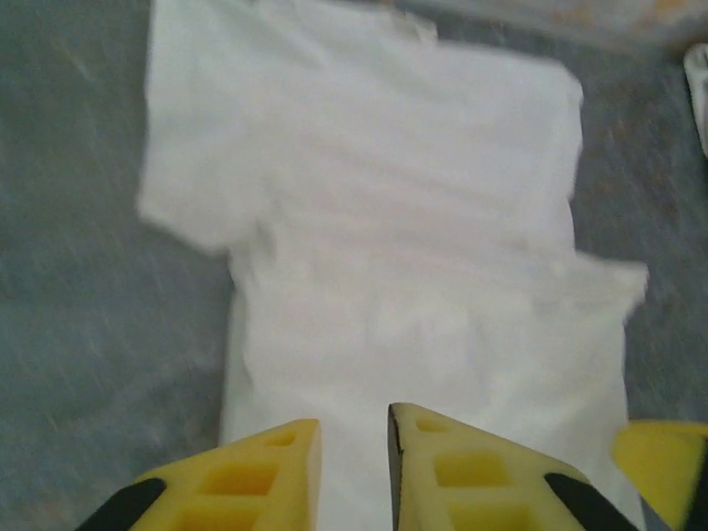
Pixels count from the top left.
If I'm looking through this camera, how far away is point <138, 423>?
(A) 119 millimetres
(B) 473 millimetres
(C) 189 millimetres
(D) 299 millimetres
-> (C) 189 millimetres
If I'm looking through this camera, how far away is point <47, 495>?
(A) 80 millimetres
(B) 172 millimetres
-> (B) 172 millimetres
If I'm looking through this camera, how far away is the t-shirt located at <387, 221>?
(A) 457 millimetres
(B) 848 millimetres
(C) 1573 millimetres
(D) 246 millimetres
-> (D) 246 millimetres
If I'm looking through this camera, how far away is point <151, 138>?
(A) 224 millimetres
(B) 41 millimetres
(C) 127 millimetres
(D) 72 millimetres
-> (A) 224 millimetres
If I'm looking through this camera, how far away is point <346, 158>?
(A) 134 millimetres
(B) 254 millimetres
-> (B) 254 millimetres
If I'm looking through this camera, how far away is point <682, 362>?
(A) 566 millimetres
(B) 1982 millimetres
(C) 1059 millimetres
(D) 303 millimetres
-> (D) 303 millimetres
